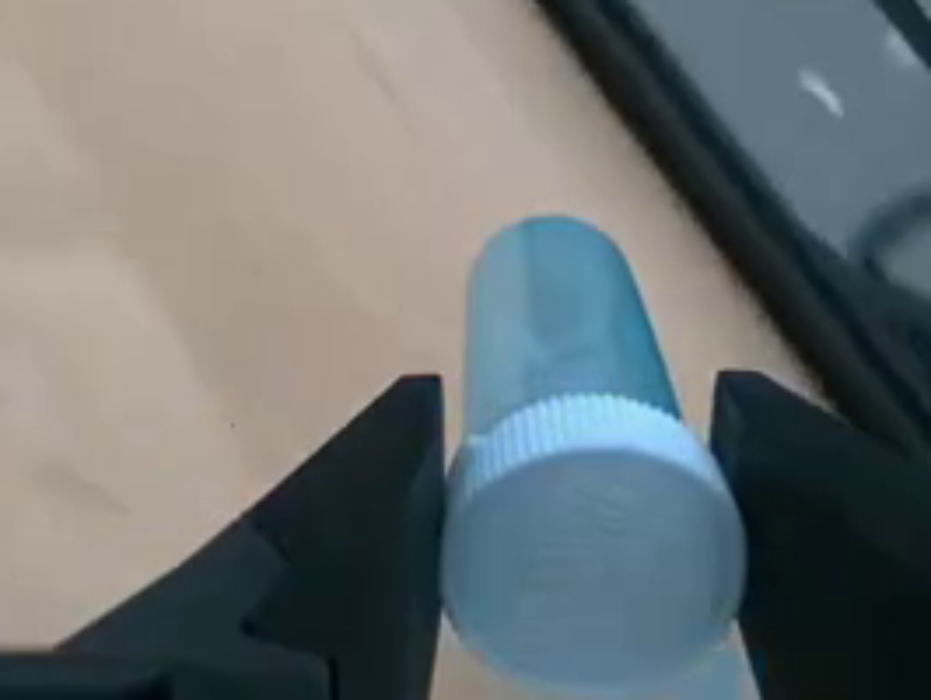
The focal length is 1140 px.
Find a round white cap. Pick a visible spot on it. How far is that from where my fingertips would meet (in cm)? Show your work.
Where the fingertips would meet: pixel (574, 414), depth: about 10.9 cm
Round white cap: pixel (593, 537), depth: about 9.2 cm
Ahead = object depth - fingertip depth = 9.2 - 10.9 = -1.7 cm
Right of the fingertips: about 0.0 cm
Down from the fingertips: about 0.7 cm
Total distance = sqrt(ahead^2 + right^2 + down^2) = sqrt((-1.7)^2 + 0.0^2 + 0.7^2) = 1.8 cm
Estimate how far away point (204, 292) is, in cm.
30.9
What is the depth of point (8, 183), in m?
0.308
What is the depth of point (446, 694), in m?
0.280
